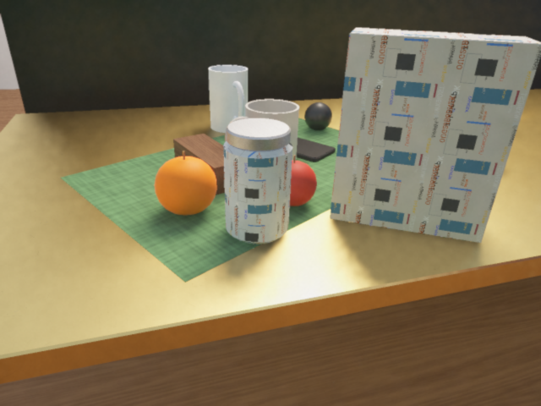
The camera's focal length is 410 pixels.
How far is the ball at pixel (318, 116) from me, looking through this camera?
30.5 inches
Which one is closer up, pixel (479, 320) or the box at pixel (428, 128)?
the box at pixel (428, 128)
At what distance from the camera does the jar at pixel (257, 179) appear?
16.1 inches
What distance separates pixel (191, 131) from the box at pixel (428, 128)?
19.0 inches
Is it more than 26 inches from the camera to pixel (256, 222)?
no
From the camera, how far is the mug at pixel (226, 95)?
29.6 inches
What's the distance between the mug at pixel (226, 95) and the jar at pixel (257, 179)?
15.3 inches
